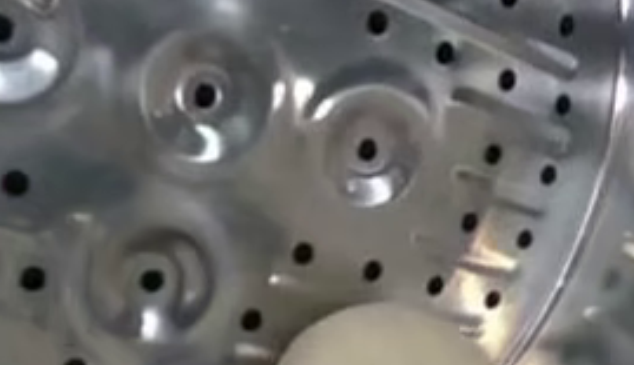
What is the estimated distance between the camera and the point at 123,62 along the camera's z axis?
0.201m

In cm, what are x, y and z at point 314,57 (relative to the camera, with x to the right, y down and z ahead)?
(0.0, -3.3, 21.9)

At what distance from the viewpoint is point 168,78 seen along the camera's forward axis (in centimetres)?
20.5

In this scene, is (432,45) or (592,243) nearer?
(432,45)

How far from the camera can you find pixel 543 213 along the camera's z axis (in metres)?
0.252

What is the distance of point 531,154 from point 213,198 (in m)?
0.101

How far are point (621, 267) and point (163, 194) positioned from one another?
0.468 feet

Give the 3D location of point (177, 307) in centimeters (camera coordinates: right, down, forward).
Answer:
(-3.8, 3.5, 21.6)

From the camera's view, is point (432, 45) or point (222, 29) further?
point (432, 45)

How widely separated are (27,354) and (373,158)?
0.109 metres

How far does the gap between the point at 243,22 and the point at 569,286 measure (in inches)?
5.27

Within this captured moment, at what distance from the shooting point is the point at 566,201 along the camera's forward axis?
25.4cm

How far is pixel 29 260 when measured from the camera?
0.201 metres

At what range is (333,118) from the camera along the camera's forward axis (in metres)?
0.223

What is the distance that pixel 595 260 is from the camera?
250 mm

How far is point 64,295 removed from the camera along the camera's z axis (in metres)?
0.205

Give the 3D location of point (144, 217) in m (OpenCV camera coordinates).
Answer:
(-0.045, 0.010, 0.209)

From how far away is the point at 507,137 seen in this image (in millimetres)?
242

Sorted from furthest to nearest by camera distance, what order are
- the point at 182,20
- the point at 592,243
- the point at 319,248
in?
1. the point at 592,243
2. the point at 319,248
3. the point at 182,20

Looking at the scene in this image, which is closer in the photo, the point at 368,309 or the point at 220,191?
the point at 220,191

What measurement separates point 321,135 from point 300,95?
0.013m

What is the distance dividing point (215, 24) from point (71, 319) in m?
0.085

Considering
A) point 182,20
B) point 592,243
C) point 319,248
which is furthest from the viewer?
point 592,243
